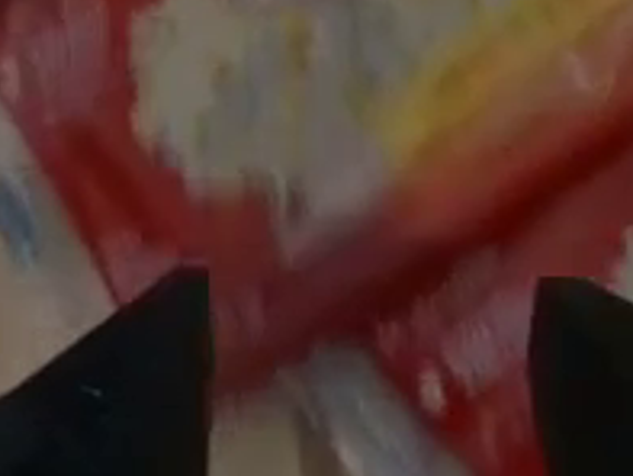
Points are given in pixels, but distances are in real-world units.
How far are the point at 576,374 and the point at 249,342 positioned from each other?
0.308 ft

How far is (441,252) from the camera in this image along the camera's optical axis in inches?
6.98

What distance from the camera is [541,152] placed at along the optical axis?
0.582 feet

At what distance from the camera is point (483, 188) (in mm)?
178

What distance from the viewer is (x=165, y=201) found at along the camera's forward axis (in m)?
0.188

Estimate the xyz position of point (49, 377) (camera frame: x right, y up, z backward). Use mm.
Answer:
(-20, -10, -79)

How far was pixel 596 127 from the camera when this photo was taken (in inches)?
6.96

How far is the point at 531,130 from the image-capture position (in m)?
0.179

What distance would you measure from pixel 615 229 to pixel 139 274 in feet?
0.271

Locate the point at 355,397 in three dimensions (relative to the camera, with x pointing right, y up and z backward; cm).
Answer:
(0.6, -2.7, -18.0)

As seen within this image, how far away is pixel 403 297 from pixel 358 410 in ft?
0.067

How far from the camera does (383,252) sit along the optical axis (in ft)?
0.585

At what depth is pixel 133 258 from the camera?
0.619 feet

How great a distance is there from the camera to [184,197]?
0.616ft

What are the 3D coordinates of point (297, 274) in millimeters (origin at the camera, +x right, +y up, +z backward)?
(-3, -6, -181)

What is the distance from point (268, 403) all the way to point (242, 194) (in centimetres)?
3.7
